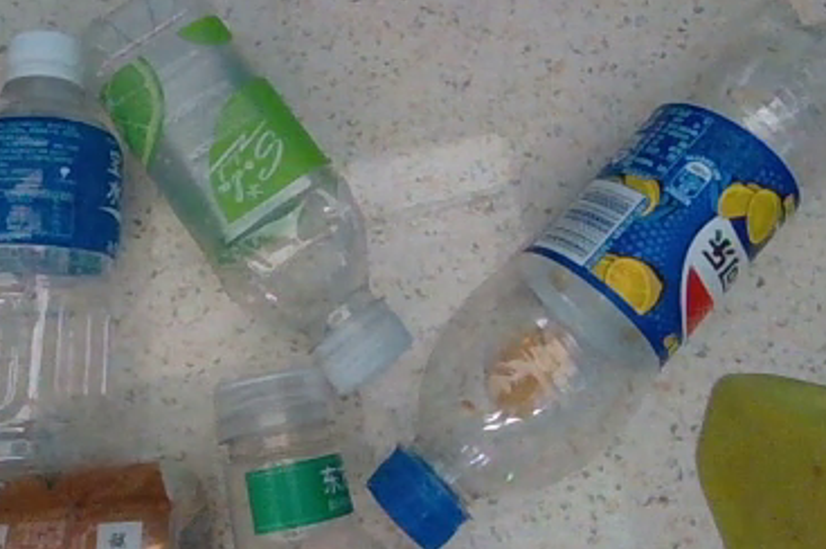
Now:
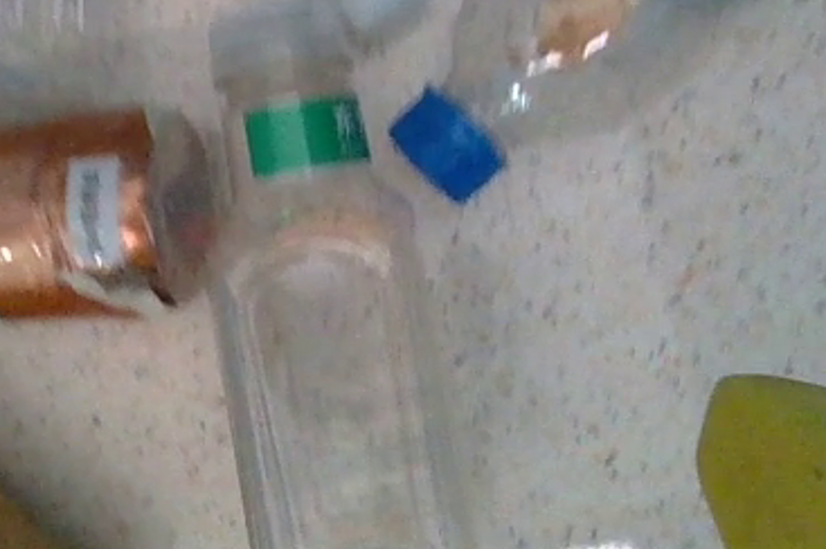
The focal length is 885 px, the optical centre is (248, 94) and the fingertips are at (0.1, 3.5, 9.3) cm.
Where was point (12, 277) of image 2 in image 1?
out of view
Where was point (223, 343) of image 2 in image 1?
out of view
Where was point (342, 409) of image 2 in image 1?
out of view
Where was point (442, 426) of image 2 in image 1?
out of view
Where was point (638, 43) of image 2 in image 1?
[571, 404]
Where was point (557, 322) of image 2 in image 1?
out of view
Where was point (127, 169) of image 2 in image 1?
[149, 533]
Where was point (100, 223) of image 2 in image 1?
out of view
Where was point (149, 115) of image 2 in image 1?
[165, 476]
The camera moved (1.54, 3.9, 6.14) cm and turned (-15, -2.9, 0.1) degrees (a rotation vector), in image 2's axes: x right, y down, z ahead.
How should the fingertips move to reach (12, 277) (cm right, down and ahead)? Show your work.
Match in image 1: out of view, so can't triangulate
Depth ≈ 23.3 cm
Right of the camera = (x − centre x) × depth / focal length = (12 − 248) × 23.3 / 885 = -6.2 cm
Down from the camera = (y − centre y) × depth / focal length = (277 − 94) × 23.3 / 885 = 4.8 cm
From the fingertips = (right, down, depth) − fingertips = (-6.2, 4.8, 23.3) − (0.1, 3.5, 9.3) = (-6.3, 1.3, 14.0) cm
Between the fingers? no
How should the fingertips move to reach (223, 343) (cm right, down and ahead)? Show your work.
Match in image 1: out of view, so can't triangulate
Depth ≈ 23.8 cm
Right of the camera = (x − centre x) × depth / focal length = (223 − 248) × 23.8 / 885 = -0.7 cm
Down from the camera = (y − centre y) × depth / focal length = (343 − 94) × 23.8 / 885 = 6.7 cm
From the fingertips = (right, down, depth) − fingertips = (-0.7, 6.7, 23.8) − (0.1, 3.5, 9.3) = (-0.8, 3.2, 14.5) cm
Between the fingers? no
